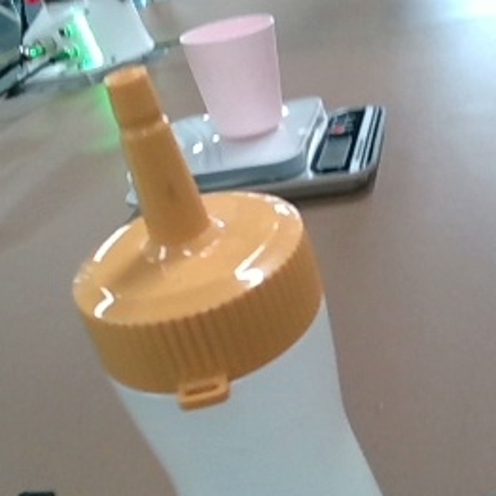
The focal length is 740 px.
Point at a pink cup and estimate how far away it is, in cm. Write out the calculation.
Position in the image: (233, 52)
Opposite edges: (200, 87), (277, 68)
Size in the image = sqrt((277 - 200)^2 + (87 - 68)^2) = 79 px
Actual size ≈ 6.2 cm
Depth = focal length * actual size / size in the image = 740 * 6.2 / 79 = 58.1 cm
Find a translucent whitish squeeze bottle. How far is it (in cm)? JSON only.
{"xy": [199, 300], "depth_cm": 13.9}
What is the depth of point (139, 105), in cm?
14.2
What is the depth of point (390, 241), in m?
0.472
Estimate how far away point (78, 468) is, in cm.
34.5
